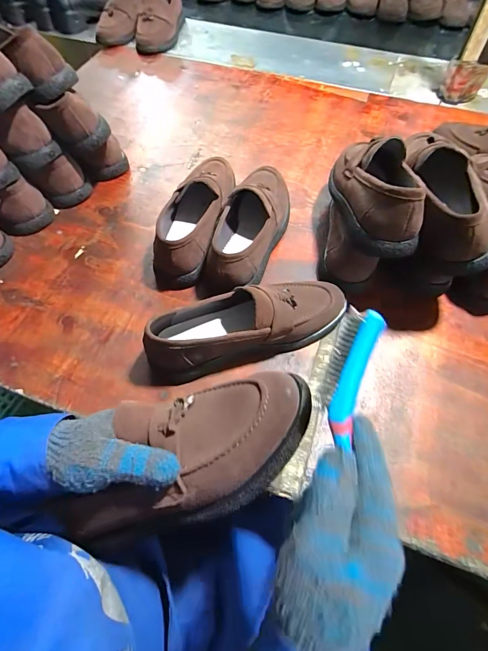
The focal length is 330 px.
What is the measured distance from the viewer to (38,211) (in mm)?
547

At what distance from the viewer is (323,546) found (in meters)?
0.193

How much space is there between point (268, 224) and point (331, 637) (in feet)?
1.486

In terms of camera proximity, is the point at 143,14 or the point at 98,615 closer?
the point at 98,615

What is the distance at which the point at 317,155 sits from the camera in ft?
2.193

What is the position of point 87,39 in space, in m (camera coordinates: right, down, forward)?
(-0.427, -0.778, 0.911)

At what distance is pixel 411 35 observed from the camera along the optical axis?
3.360 feet

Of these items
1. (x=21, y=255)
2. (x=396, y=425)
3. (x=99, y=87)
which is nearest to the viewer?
(x=396, y=425)

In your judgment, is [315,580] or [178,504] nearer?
[315,580]

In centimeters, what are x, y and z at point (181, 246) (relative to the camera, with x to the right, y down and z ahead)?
(-8.5, -10.8, 45.7)

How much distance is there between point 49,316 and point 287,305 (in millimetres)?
341

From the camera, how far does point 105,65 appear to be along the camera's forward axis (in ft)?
2.718

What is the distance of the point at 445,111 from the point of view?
0.743m

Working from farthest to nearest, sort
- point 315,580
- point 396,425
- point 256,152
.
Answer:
1. point 256,152
2. point 396,425
3. point 315,580

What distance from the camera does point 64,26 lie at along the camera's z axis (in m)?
0.897

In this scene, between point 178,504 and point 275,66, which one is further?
point 275,66

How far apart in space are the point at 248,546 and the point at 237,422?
0.274m

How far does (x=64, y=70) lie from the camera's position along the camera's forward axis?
1.636 feet

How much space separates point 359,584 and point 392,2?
4.812 feet

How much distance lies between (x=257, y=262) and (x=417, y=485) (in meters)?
0.341

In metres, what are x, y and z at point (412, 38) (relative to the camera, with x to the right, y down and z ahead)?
(0.518, -0.882, 1.029)

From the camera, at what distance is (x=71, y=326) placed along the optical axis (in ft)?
1.567

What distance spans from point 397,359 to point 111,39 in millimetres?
1041
